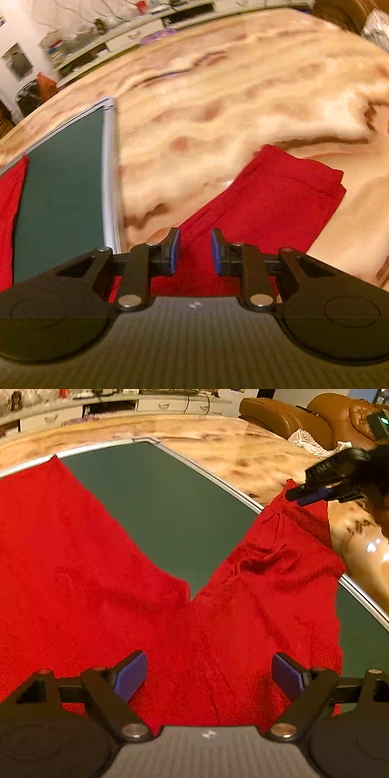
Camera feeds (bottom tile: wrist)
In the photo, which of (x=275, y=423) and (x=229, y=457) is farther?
(x=275, y=423)

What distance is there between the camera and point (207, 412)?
2.051m

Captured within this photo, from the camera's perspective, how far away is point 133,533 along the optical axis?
0.265 m

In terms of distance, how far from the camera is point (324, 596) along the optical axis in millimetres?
238

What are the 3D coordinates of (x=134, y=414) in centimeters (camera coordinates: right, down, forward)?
(-50.3, -135.6, 168.8)

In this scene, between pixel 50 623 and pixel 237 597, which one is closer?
pixel 50 623

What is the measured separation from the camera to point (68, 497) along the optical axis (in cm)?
27.6

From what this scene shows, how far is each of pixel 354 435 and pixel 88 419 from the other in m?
1.888

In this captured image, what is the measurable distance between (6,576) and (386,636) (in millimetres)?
401

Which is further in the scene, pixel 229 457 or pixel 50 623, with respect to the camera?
pixel 229 457

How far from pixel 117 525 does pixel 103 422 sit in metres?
0.538

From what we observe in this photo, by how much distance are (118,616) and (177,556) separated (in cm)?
9.2

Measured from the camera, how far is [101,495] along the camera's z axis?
30.5 centimetres

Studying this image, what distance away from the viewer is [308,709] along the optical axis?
0.223 feet

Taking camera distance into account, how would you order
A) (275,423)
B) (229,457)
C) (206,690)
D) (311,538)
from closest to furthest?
(206,690) → (311,538) → (229,457) → (275,423)

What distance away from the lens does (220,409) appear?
2151mm

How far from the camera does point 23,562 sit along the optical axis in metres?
0.202

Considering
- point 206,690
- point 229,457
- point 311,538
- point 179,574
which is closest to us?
point 206,690

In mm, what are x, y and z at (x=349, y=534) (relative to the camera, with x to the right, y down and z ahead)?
(275, -91, 393)

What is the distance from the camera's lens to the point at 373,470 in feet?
0.690

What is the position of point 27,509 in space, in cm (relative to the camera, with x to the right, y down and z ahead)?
(-20.5, -9.2, 25.5)

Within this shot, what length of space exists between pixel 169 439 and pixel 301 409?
164.9cm

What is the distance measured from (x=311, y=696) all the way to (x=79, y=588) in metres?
0.184
